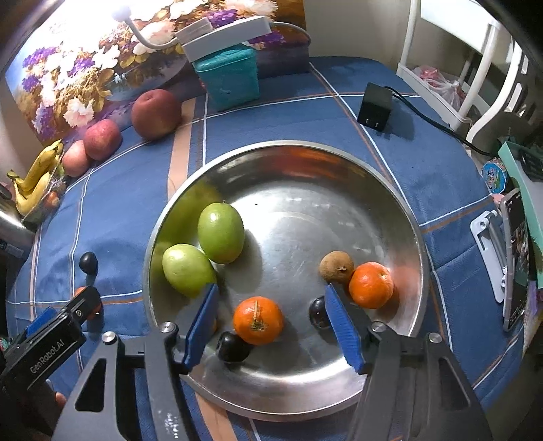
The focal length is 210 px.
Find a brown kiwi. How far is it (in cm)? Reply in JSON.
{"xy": [336, 267], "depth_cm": 14.3}
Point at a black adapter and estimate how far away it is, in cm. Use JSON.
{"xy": [376, 108], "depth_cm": 18.7}
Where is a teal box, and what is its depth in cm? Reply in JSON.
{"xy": [227, 72], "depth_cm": 19.9}
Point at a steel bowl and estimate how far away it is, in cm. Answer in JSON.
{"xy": [306, 201], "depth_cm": 18.8}
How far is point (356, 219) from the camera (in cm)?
17.6
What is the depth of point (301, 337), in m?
0.149
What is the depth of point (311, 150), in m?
0.173
